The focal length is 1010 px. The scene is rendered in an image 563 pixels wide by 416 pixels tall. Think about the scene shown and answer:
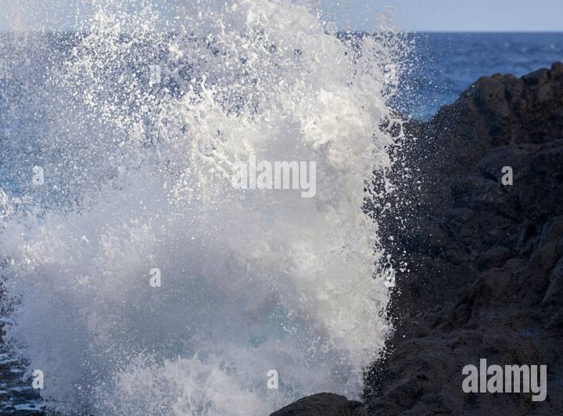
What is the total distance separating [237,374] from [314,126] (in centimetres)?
194

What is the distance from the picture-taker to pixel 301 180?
7471 millimetres

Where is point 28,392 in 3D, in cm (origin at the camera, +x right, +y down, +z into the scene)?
(-195, 141, 777)

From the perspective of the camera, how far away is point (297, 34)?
27.4ft

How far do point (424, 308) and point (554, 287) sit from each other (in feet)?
5.91

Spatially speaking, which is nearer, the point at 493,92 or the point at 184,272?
the point at 184,272

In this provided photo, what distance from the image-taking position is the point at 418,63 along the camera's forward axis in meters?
9.12

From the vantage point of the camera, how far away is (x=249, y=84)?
8.09m

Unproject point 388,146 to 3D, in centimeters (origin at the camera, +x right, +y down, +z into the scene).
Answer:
(87, -50, 823)

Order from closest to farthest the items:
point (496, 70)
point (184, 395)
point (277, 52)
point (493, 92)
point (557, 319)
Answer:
point (557, 319), point (184, 395), point (277, 52), point (493, 92), point (496, 70)

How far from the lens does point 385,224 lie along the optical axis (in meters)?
8.04

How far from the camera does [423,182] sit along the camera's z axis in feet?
28.6

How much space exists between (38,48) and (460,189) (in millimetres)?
7529

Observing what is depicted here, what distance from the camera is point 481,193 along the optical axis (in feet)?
26.9

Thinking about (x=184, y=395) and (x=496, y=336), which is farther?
(x=184, y=395)

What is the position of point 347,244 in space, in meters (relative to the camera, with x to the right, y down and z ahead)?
(0.47, 0.26, 7.23)

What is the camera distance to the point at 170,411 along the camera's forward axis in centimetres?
675

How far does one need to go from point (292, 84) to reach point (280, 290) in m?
1.78

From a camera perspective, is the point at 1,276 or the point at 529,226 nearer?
the point at 529,226

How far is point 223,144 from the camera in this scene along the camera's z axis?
7613mm

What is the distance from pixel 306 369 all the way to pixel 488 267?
1.39 meters

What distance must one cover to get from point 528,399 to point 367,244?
259 cm

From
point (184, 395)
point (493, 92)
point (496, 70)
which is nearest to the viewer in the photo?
point (184, 395)
